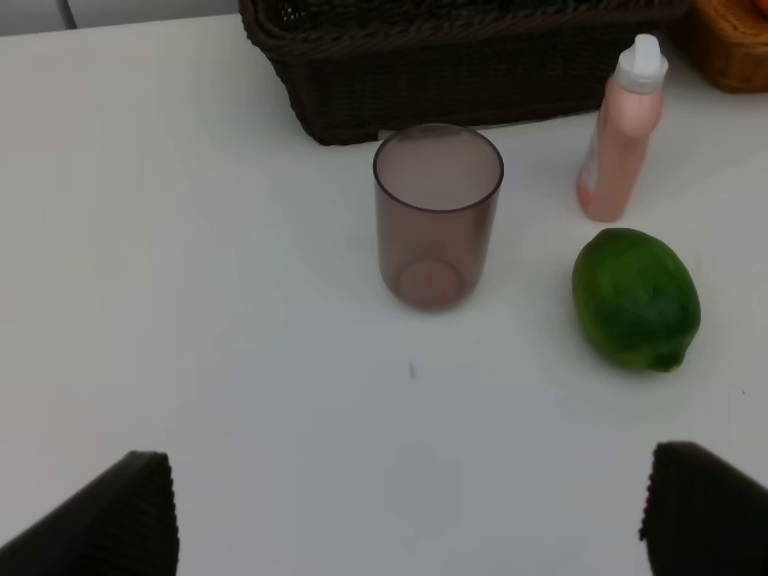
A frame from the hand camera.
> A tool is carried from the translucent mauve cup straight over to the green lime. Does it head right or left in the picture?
right
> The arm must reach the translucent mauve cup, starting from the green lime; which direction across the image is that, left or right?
left
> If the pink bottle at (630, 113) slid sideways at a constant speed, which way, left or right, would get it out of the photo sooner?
right
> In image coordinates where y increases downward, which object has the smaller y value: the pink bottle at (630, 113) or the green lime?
the pink bottle
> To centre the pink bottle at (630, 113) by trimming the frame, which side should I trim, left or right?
left
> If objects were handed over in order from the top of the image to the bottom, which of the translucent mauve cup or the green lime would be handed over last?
the green lime
